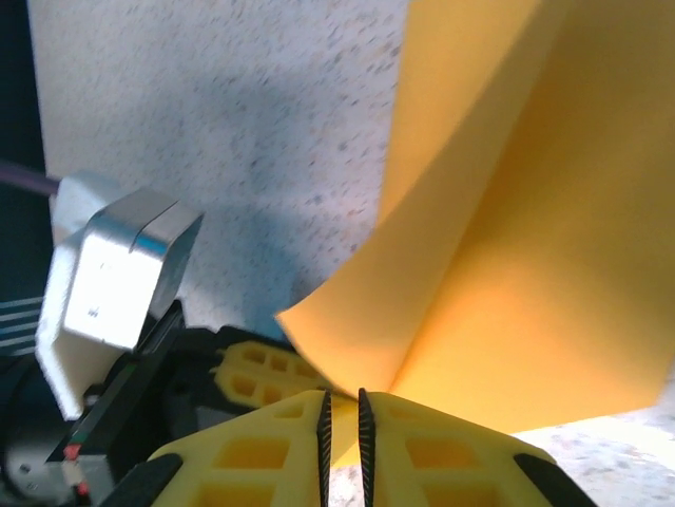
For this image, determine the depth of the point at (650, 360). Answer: 4.1 in
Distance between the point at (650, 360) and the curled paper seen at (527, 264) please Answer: 1.5 in
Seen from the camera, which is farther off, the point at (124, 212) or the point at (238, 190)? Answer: the point at (238, 190)
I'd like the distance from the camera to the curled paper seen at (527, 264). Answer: 4.9 in
